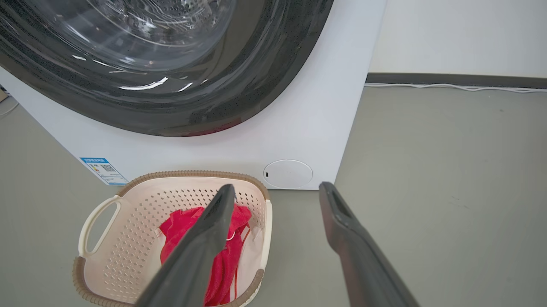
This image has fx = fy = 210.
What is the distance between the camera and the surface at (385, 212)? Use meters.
About 0.465 meters from the camera.

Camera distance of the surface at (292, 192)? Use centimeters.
Roughly 50.9 centimeters from the viewpoint.

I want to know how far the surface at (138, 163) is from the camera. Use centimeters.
Roughly 46.1 centimeters.

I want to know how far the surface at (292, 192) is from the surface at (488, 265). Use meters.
Somewhere around 0.413 meters.

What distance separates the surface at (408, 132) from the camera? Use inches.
23.8 inches, roughly.

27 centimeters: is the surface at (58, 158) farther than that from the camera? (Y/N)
Y

